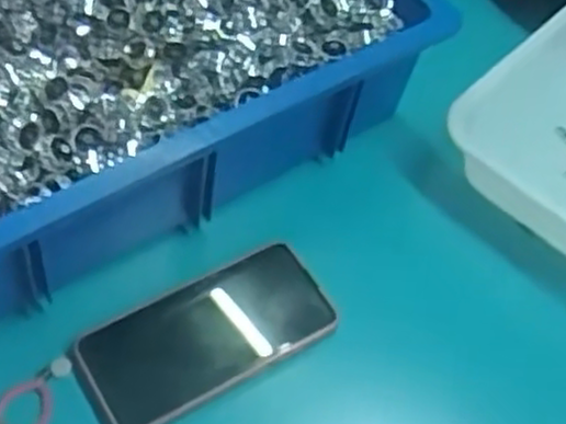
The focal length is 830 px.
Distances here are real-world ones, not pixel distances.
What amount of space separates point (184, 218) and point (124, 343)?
0.110 m

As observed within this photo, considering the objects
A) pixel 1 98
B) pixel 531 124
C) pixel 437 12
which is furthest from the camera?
pixel 531 124

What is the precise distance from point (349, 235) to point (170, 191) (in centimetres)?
15.5

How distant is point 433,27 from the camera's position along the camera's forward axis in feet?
2.114

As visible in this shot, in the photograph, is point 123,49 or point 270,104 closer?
point 270,104

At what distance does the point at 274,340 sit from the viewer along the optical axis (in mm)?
573

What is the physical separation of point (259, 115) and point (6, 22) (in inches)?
10.03

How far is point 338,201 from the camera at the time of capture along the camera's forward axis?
2.215 feet

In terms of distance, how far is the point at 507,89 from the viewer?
0.736 m

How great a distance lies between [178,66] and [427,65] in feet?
0.641

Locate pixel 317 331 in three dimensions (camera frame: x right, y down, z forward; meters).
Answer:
(0.024, 0.083, 0.584)

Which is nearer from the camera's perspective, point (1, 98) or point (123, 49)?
point (1, 98)

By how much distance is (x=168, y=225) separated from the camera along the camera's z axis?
2.034 feet

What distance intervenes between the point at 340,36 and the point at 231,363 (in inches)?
10.17

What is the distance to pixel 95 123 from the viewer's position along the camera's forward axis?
1.870ft

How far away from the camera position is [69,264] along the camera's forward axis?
22.86 inches

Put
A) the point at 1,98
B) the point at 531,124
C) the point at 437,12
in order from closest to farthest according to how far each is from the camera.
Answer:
the point at 1,98 → the point at 437,12 → the point at 531,124

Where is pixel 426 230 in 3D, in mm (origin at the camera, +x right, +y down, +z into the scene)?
(116, 15, 684)

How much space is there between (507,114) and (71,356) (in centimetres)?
41.4

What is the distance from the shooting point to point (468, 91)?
0.691m

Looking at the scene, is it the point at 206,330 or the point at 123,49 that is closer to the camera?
the point at 206,330

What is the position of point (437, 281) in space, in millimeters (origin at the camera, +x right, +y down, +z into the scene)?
(124, 56, 682)

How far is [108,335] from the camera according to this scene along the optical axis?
21.94 inches
